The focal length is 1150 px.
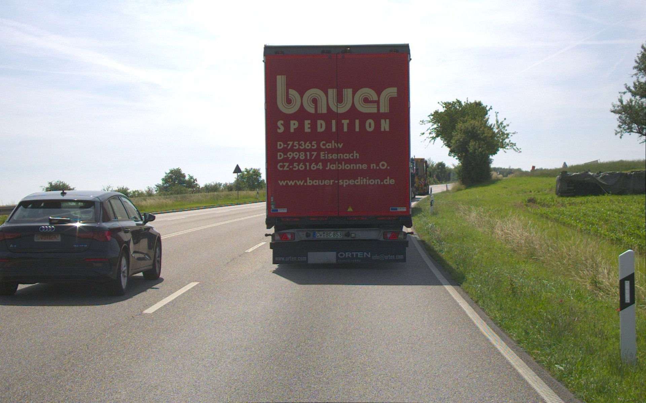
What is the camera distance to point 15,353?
34.2ft

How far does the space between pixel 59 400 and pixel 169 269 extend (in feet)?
39.7

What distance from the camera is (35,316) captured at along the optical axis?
13.4 meters

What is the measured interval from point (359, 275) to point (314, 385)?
1058cm

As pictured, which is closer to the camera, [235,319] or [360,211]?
[235,319]

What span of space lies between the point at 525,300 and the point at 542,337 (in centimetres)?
303

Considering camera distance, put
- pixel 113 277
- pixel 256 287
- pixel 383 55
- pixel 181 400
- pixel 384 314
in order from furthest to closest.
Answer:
pixel 383 55
pixel 256 287
pixel 113 277
pixel 384 314
pixel 181 400

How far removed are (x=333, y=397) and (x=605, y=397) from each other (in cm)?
189

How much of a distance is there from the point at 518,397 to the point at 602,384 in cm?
62

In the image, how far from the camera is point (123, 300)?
15.1m

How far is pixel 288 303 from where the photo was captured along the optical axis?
14685mm

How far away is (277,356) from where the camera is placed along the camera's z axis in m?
10.1

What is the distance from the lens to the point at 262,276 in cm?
1880

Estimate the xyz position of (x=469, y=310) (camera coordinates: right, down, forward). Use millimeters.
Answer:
(1794, 1353, 13862)

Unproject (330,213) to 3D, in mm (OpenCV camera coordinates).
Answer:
(159, 280, 19813)

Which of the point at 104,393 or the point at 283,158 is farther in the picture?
the point at 283,158

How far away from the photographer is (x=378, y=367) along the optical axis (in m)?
9.60

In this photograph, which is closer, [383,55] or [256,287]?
[256,287]

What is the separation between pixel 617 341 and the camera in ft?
36.9

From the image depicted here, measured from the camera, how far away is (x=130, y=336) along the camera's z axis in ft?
37.5

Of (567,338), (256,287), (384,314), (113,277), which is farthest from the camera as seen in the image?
(256,287)

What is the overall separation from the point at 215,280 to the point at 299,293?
245 cm

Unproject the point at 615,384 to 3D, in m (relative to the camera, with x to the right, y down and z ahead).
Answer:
(2.08, 1.32, 8.17)
